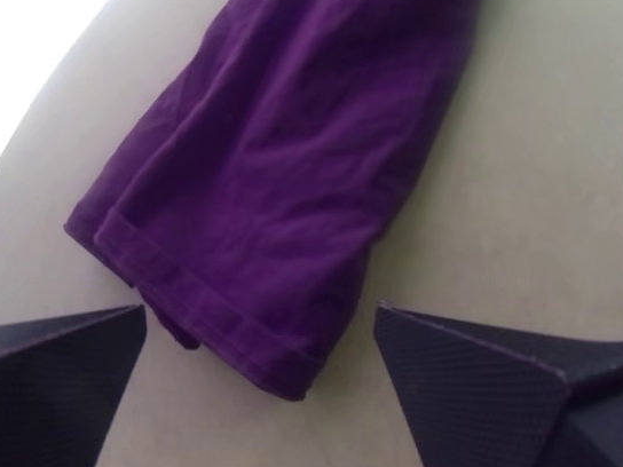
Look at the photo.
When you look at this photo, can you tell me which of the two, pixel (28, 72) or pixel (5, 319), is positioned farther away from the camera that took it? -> Pixel (28, 72)
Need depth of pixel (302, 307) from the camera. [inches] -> 5.9 inches
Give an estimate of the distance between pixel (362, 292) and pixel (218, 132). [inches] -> 4.3 inches
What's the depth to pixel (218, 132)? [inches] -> 7.7 inches
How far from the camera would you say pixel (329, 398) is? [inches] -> 6.4 inches
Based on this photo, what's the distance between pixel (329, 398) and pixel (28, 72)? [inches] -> 22.2 inches
